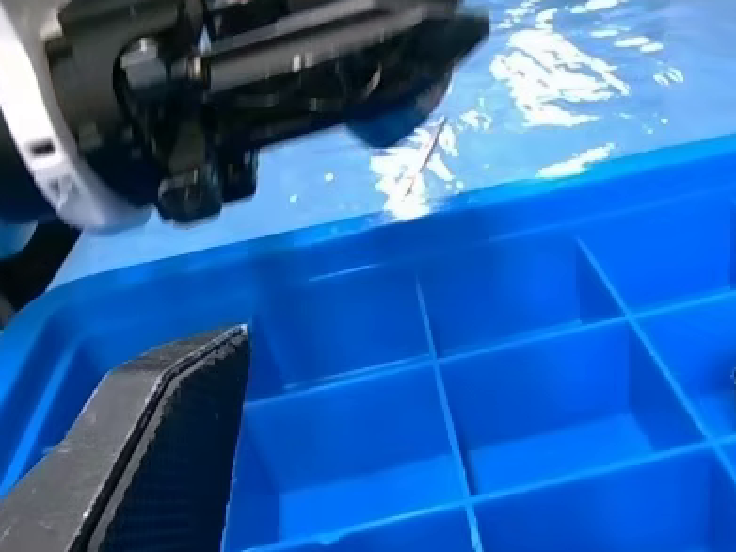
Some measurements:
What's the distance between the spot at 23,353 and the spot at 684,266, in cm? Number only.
20.4
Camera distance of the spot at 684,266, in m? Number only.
0.235
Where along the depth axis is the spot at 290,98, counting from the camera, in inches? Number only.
7.3
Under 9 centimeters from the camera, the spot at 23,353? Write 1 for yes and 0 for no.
0
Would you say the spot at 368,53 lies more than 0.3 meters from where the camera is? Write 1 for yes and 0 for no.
0
